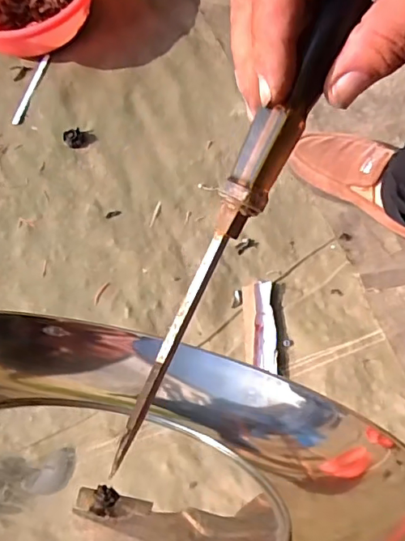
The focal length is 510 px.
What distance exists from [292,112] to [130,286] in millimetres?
528

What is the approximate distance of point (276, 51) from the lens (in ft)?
0.614

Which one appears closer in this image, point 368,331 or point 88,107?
point 368,331

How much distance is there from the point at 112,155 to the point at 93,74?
0.157 m

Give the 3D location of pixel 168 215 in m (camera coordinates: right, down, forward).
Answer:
(-0.049, -0.080, 0.726)

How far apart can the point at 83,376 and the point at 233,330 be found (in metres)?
0.397

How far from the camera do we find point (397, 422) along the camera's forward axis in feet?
2.107

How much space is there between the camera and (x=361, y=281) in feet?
2.289

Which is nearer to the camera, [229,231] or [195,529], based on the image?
[229,231]

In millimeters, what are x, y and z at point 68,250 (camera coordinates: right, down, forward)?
(-191, -29, 723)

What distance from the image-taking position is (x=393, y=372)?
0.662 meters

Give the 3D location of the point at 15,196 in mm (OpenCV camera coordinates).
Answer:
(-278, -111, 748)

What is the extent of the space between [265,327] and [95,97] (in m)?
0.450

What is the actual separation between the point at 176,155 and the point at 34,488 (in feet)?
1.576

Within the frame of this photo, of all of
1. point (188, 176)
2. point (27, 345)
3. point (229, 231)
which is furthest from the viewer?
point (188, 176)

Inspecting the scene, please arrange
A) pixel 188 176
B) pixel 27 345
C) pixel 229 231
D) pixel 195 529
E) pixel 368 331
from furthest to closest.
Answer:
pixel 188 176
pixel 368 331
pixel 27 345
pixel 195 529
pixel 229 231

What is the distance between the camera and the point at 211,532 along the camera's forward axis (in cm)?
23.6

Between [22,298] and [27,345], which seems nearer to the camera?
[27,345]

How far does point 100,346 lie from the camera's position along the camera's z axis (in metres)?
0.313

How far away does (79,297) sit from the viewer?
27.72 inches

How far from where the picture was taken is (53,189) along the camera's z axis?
2.455 feet

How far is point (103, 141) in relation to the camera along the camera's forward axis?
76.6 centimetres

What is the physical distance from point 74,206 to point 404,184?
445mm
